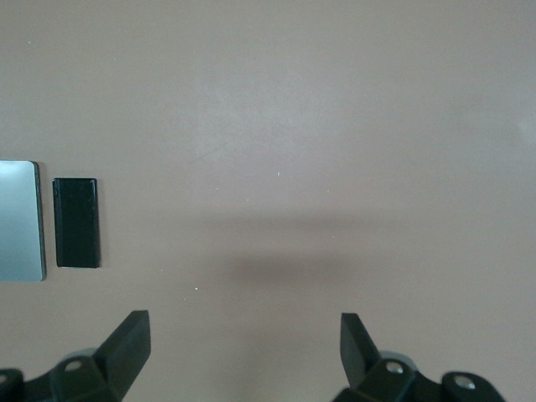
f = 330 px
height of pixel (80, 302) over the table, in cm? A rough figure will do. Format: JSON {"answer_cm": 0}
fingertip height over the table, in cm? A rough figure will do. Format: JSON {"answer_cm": 40}
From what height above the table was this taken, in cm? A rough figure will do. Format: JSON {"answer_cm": 55}
